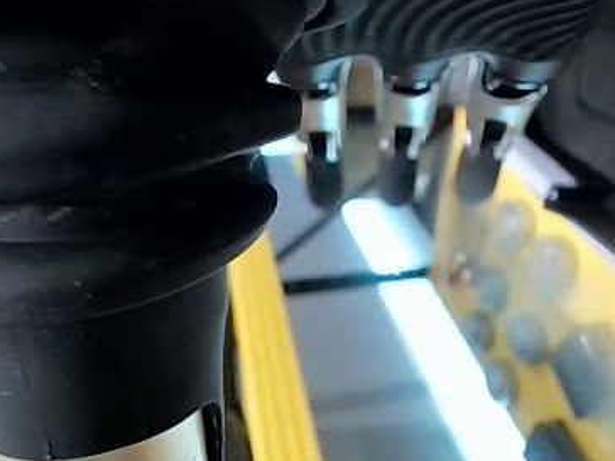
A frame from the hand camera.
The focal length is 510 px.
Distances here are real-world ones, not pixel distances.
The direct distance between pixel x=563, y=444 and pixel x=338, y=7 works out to 87.2 centimetres.
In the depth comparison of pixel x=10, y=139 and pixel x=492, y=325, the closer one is pixel x=10, y=139.
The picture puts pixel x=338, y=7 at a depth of 7.1 centimetres.
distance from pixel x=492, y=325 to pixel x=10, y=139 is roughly 96.2 centimetres
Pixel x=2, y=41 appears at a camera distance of 4.4 centimetres.
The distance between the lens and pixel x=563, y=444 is 75.6 centimetres.
